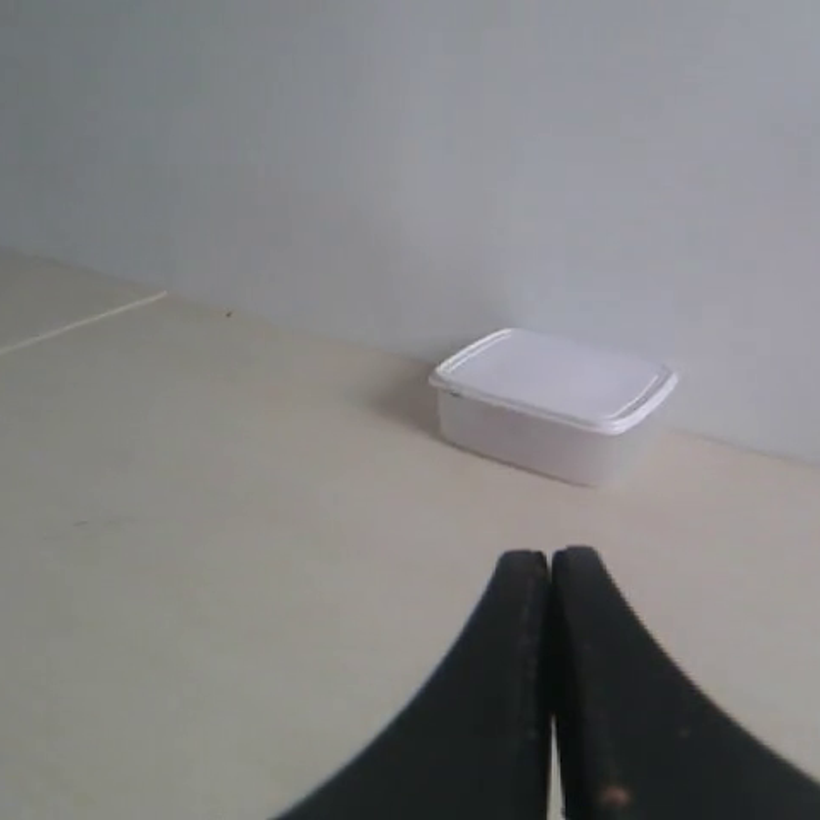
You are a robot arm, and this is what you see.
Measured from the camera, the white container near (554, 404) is 65.6 centimetres away.
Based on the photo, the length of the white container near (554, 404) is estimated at 18.6 centimetres.
